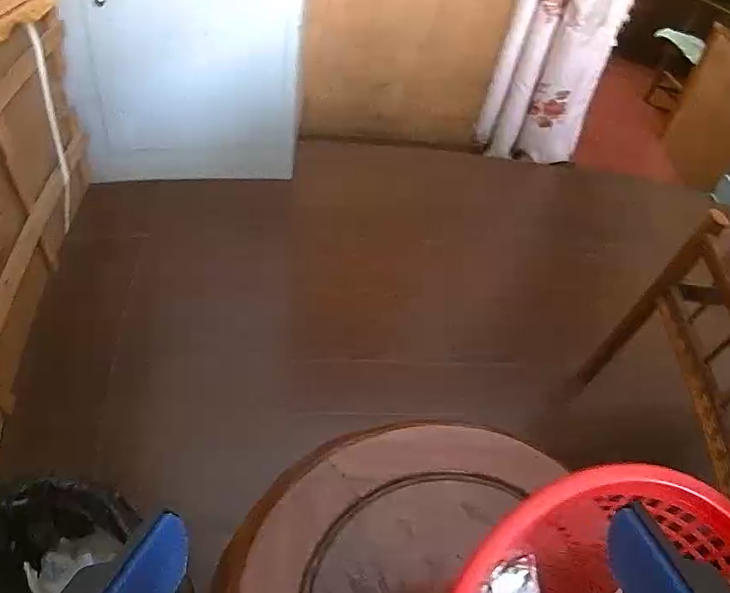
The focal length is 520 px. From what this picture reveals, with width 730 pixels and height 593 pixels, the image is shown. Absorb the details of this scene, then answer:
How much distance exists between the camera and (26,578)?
48.3cm

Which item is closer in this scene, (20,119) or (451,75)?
(20,119)

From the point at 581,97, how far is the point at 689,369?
1.027 meters

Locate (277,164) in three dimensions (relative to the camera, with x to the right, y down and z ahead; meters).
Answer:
(-0.196, -0.296, 1.126)

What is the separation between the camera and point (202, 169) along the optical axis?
110.6 cm

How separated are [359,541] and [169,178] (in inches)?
39.12

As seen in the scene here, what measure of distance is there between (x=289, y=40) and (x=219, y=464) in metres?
0.752

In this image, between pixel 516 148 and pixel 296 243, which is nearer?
pixel 296 243

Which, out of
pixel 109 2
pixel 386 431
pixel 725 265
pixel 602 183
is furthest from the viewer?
pixel 602 183

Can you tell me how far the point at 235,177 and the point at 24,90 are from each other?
55.0 centimetres

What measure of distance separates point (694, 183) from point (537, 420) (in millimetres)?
1534

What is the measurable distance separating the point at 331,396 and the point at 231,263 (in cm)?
34.0

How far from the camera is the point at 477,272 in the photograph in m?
1.069

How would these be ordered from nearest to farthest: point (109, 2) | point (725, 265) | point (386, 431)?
point (386, 431) → point (725, 265) → point (109, 2)

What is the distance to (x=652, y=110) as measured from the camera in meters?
2.044

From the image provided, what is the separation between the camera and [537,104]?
137.4 cm

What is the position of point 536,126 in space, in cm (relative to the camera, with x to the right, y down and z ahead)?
(49.3, -51.5, 142.2)

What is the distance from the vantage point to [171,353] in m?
0.843

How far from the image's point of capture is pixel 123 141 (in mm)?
1002

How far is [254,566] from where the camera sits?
31.9cm

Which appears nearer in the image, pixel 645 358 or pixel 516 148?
pixel 645 358

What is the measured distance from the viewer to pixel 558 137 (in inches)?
56.91

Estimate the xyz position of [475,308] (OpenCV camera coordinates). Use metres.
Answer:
(0.217, 0.021, 1.008)
